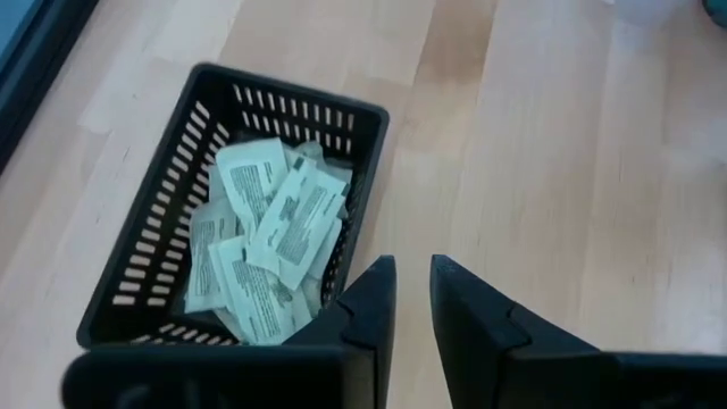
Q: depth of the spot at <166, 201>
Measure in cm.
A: The camera is 19.9 centimeters from the spot at <166, 201>.
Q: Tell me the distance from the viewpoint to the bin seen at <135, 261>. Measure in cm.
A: 18.7 centimeters, roughly.
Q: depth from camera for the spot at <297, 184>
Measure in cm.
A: Its depth is about 19.8 centimeters.
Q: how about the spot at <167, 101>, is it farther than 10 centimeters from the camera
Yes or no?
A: Yes.
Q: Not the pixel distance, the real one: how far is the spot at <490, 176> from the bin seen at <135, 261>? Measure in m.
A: That's roughly 0.220 meters.
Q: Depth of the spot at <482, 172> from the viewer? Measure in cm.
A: Depth: 25.4 centimeters.
